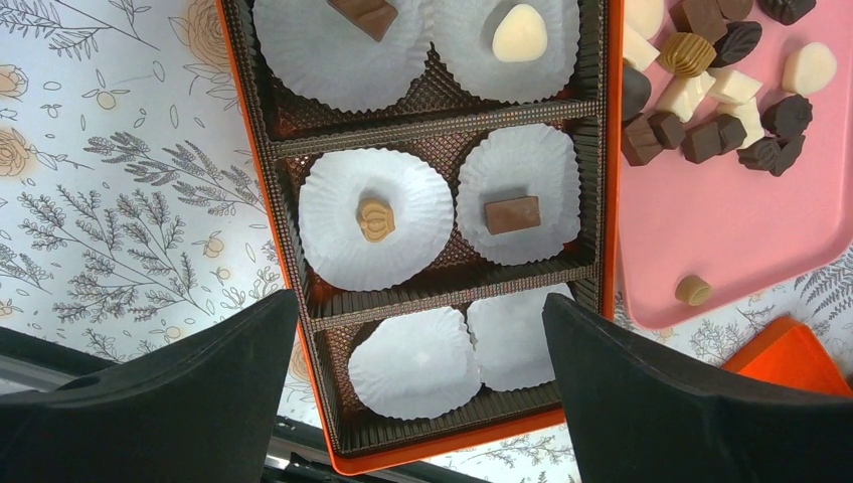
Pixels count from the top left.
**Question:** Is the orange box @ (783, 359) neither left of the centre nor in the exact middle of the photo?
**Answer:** yes

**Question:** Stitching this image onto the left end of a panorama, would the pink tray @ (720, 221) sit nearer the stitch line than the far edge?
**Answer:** yes

